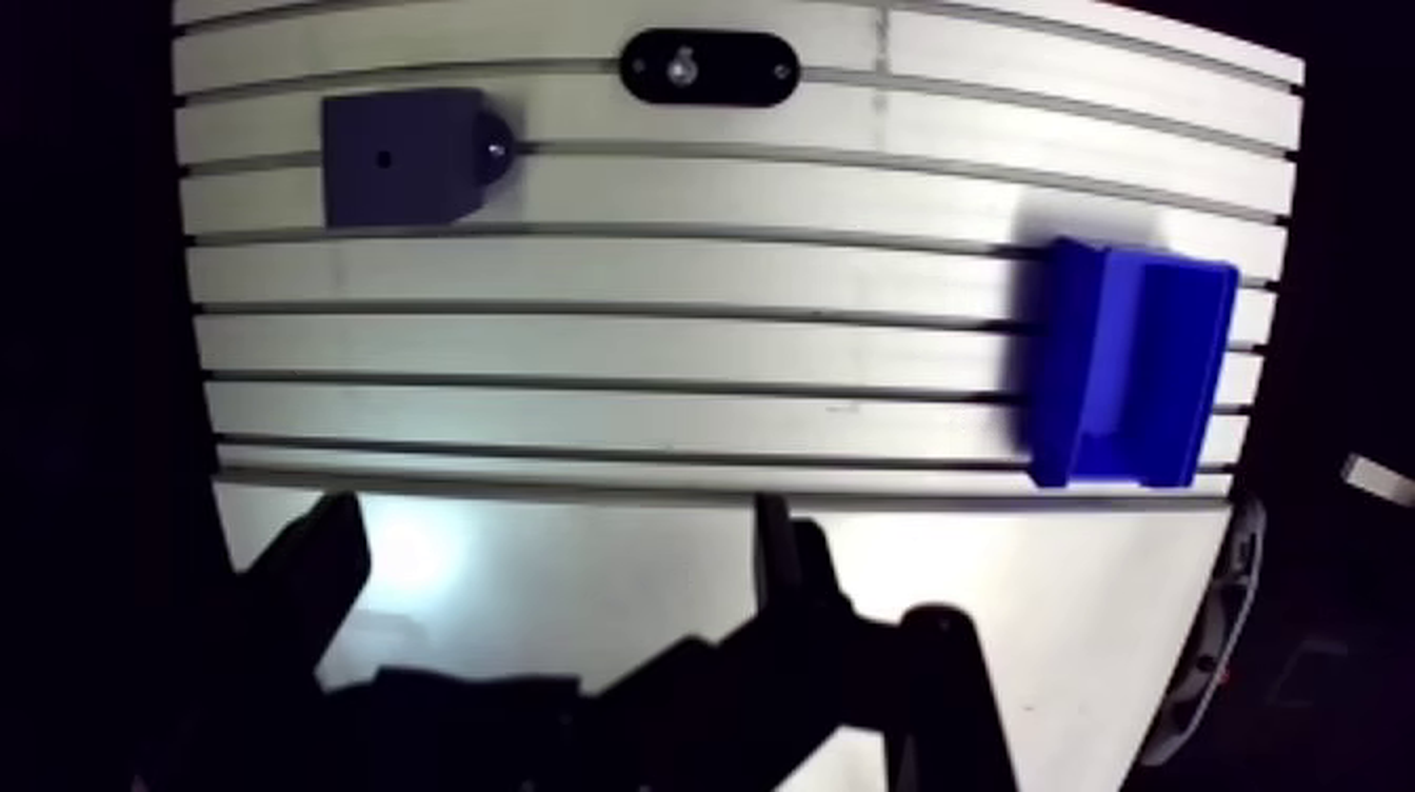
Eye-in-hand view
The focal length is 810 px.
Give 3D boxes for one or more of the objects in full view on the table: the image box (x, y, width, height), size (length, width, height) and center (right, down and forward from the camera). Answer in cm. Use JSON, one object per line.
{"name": "blue plastic bin", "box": [1025, 240, 213, 247], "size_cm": [15.8, 11.5, 7.2], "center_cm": [27.1, -1.8, 47.6]}

